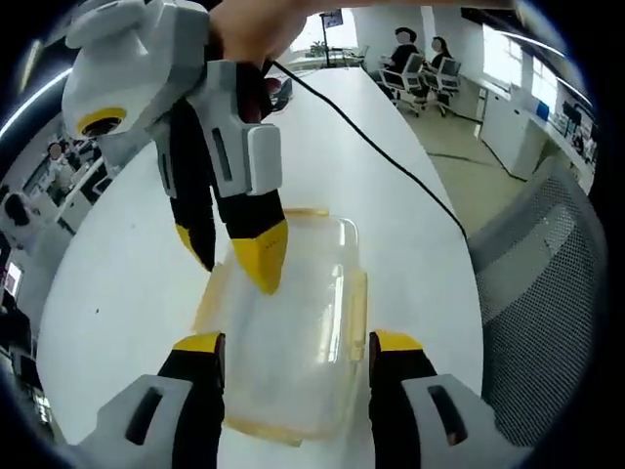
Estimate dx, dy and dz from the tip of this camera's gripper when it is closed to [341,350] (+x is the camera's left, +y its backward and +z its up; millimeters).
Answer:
(-34, -45, -54)

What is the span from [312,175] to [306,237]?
127 mm

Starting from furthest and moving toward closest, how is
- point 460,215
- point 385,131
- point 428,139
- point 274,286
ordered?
point 428,139 > point 460,215 > point 385,131 > point 274,286

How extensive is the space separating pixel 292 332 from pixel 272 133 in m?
0.17

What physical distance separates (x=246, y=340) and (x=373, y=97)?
2.576 feet

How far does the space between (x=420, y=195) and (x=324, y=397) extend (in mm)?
284

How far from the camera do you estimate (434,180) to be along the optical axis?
0.29 m

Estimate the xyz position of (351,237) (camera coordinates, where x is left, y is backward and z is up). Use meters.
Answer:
(-0.052, -0.245, -0.001)

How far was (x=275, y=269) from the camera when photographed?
0.12m

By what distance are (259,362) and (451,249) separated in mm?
252

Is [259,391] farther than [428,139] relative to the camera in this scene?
No

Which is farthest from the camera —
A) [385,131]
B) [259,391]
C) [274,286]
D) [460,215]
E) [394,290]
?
[460,215]

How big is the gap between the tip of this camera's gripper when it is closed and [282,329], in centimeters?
8.0

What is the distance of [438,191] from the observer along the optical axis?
0.27 metres

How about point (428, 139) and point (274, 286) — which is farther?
point (428, 139)

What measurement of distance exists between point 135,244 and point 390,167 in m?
0.50

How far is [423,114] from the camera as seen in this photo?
2.37m

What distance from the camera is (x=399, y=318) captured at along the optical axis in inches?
7.02

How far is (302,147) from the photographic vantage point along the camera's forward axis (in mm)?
395

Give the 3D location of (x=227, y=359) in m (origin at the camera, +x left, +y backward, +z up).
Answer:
(0.082, -0.174, -0.125)

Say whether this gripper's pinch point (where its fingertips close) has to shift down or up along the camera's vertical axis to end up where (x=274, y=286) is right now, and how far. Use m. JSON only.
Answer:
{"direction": "up", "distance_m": 0.020}

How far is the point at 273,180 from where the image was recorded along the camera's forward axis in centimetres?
9.4

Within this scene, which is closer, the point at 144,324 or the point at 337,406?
the point at 337,406

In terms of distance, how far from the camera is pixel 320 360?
0.546 feet

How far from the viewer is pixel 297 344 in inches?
7.03

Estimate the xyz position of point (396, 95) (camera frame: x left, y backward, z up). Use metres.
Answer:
(-1.153, -2.027, 1.824)

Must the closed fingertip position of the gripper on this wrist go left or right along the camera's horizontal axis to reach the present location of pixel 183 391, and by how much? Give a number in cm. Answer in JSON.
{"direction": "left", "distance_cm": 3.7}
